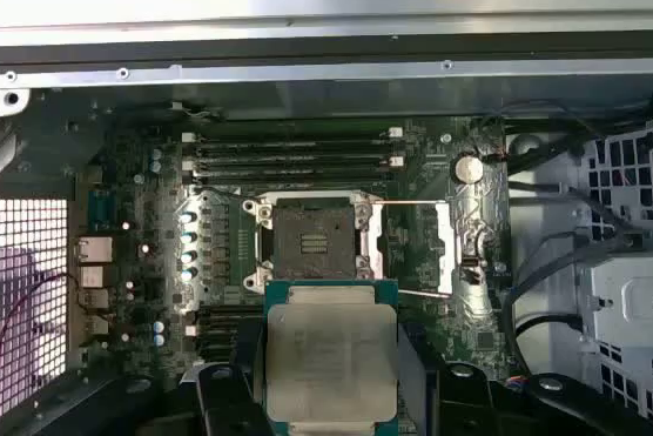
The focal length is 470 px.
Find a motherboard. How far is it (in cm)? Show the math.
Pixel: (208, 207)
Opposite edges: (79, 251), (508, 241)
Apparent size = sqrt((508 - 79)**2 + (251 - 241)**2) = 429 px
Real size ~ 30.1 cm
Distance from the camera = focal length * real size / apparent size = 470 * 30.1 / 429 = 33.0 cm
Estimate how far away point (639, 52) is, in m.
0.195
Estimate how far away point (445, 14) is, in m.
0.373
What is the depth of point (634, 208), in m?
0.296
